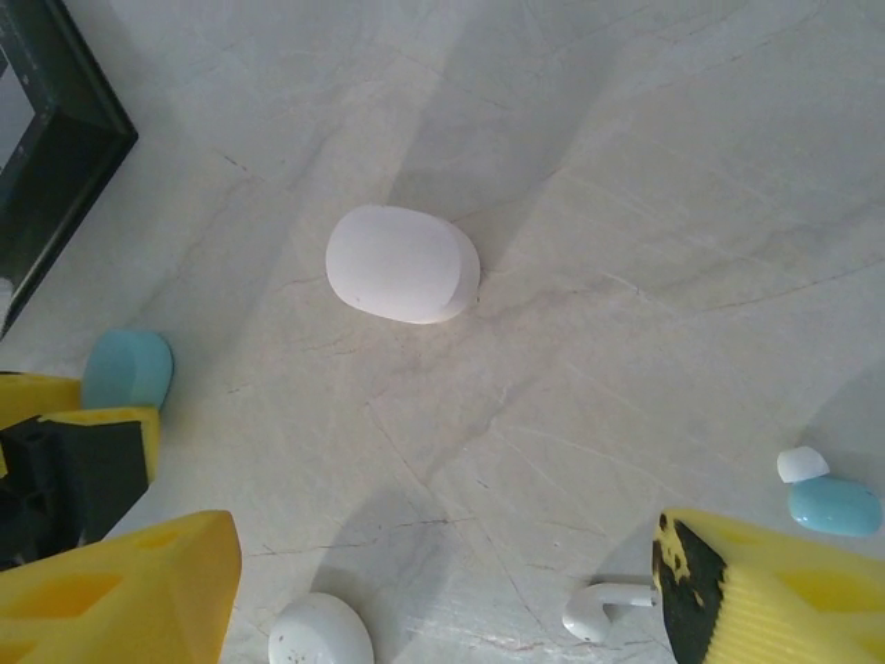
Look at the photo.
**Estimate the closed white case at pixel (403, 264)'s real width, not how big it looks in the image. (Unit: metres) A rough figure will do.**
roughly 0.04 m

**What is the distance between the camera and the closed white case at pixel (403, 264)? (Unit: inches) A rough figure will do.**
roughly 8 in

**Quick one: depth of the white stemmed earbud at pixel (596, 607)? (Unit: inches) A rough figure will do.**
roughly 7 in

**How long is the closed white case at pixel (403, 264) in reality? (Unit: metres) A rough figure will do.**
roughly 0.06 m

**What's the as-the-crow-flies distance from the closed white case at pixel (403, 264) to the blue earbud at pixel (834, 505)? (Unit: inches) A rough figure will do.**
roughly 6 in

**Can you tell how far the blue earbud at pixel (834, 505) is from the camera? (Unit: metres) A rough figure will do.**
roughly 0.15 m

